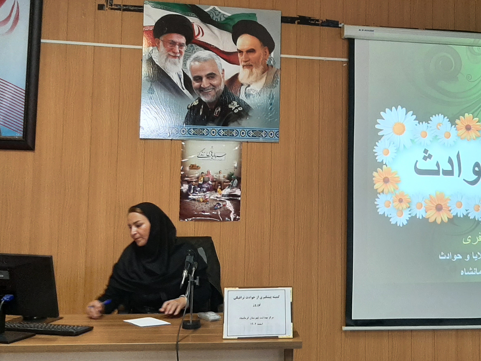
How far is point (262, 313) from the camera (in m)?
2.834
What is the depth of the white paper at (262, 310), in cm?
284.1
